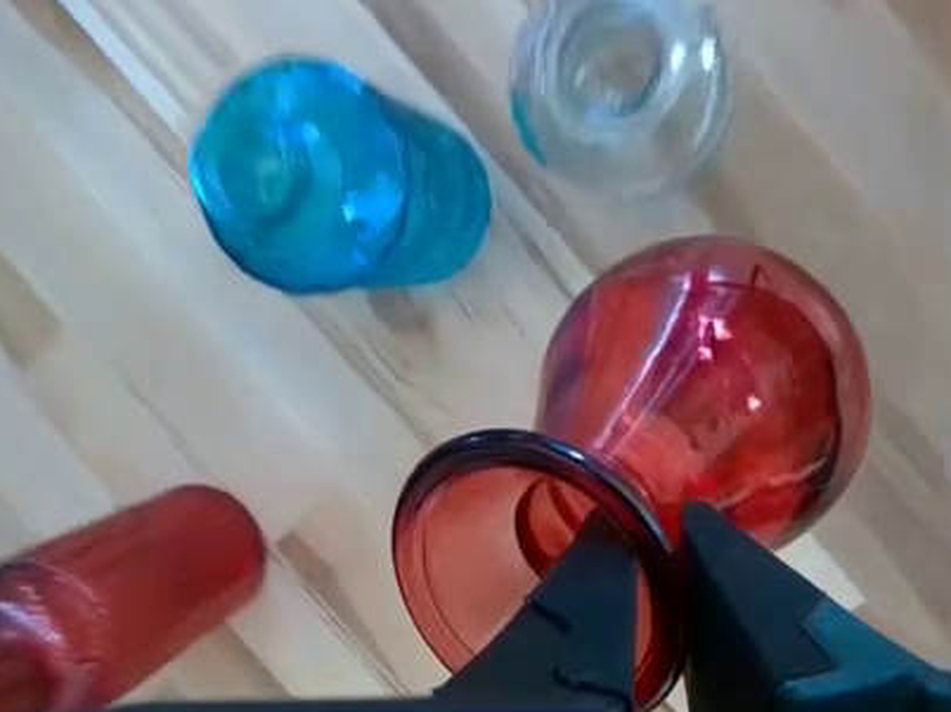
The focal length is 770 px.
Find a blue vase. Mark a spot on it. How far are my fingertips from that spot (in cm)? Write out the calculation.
Where the fingertips would meet: at (655, 537), depth ~ 10.9 cm
Blue vase: at (341, 190), depth ~ 19.9 cm
Forward = object depth - fingertip depth = 19.9 - 10.9 = 9.0 cm
Right of the fingertips ~ -7.3 cm
Down from the fingertips ~ -7.5 cm
Straight-line distance = sqrt(forward**2 + right**2 + down**2) = sqrt(9.0**2 + (-7.3)**2 + (-7.5)**2) = 13.8 cm
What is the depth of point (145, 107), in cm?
29.8
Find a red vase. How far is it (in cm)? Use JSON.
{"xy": [88, 609], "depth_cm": 24.0}
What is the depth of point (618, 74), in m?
0.18
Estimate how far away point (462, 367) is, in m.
0.30
